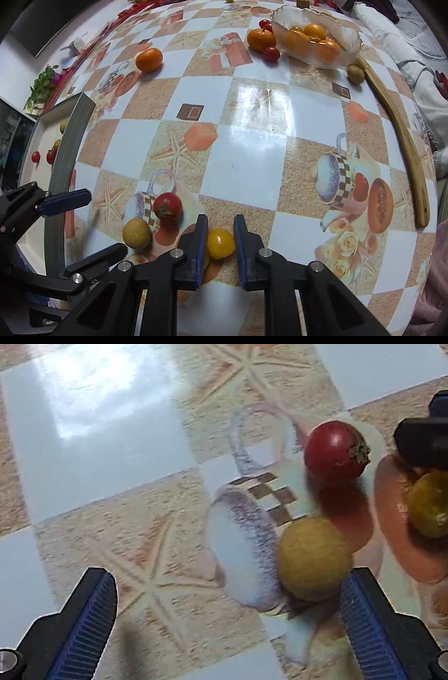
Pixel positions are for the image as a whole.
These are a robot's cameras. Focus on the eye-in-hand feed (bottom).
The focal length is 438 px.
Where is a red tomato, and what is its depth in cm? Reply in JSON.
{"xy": [334, 453], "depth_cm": 14.3}
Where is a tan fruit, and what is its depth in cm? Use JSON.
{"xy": [313, 559], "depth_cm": 12.9}
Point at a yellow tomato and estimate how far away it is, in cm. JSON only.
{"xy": [435, 504], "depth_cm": 14.5}
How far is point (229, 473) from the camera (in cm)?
15.7
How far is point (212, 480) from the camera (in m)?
0.15
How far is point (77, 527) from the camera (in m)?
0.14
